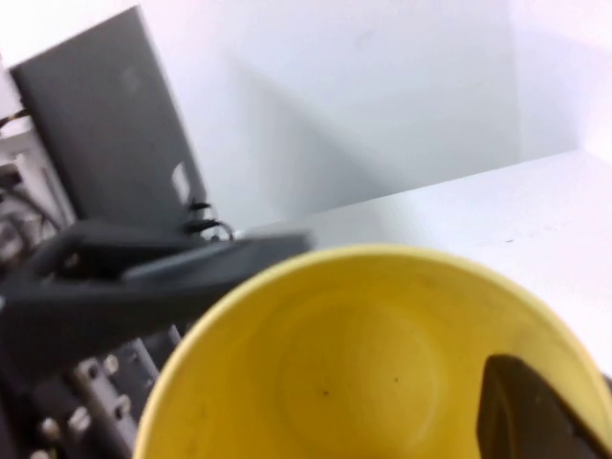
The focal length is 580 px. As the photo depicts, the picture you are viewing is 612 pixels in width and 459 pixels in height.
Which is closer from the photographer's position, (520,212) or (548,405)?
(548,405)

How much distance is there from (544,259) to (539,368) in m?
0.57

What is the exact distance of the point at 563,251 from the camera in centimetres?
63.1

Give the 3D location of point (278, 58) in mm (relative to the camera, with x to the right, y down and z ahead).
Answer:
(-26, -230, 751)

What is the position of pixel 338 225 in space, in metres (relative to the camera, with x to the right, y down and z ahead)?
(0.056, -0.016, 0.823)

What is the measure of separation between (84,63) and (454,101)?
0.53 m

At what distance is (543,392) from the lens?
0.306ft

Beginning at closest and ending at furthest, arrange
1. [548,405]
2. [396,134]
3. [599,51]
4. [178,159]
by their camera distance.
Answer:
[548,405] → [178,159] → [599,51] → [396,134]

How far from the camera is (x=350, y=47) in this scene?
2.457 feet

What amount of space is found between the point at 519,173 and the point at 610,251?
223 millimetres

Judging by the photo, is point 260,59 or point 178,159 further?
point 260,59

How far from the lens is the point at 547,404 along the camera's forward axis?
0.09 m

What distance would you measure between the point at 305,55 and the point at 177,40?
0.16 m

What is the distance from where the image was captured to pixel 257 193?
84.6cm

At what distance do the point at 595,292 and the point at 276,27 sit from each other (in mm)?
478

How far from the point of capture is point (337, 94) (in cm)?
77.7

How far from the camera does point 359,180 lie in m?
0.84

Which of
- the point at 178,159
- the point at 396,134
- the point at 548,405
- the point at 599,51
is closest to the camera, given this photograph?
the point at 548,405

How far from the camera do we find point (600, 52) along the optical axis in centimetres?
70.3

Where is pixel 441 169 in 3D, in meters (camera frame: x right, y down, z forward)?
(0.208, -0.097, 0.843)

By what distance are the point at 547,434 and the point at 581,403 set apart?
0.74 inches

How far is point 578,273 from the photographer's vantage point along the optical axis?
0.59 meters
